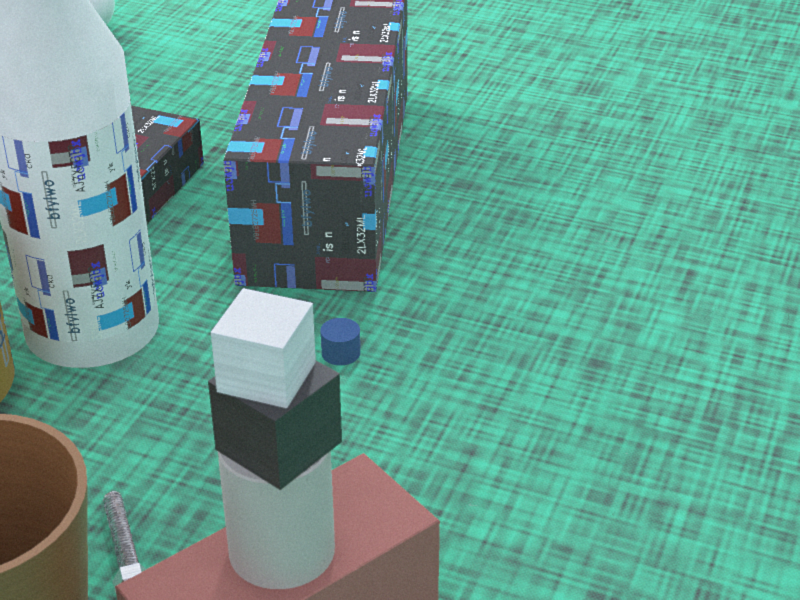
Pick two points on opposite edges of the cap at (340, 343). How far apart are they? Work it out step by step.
True size ≈ 2.2 cm
Endpoints: (339, 318), (341, 365)
Size in pixels = √((341 − 339)² + (365 − 318)²) = 47 px
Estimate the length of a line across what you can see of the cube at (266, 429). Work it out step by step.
True size ≈ 4.1 cm
Endpoints: (214, 436), (340, 420)
Size in pixels = √((340 − 214)² + (436 − 420)²) = 127 px
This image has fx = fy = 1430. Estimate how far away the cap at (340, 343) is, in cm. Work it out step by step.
Distance from the camera = focal length × true size ÷ size in pixels = 1430 × 2.2 ÷ 47 = 66.9 cm
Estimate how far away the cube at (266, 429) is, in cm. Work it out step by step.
Distance from the camera = focal length × true size ÷ size in pixels = 1430 × 4.1 ÷ 127 = 46.2 cm
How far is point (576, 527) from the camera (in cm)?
57.1
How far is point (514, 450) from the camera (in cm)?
60.7
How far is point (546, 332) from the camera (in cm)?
67.2
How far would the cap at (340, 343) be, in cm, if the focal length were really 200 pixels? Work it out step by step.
Distance from the camera = focal length × true size ÷ size in pixels = 200 × 2.2 ÷ 47 = 9.4 cm
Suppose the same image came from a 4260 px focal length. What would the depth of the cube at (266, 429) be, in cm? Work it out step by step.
Distance from the camera = focal length × true size ÷ size in pixels = 4260 × 4.1 ÷ 127 = 137.5 cm
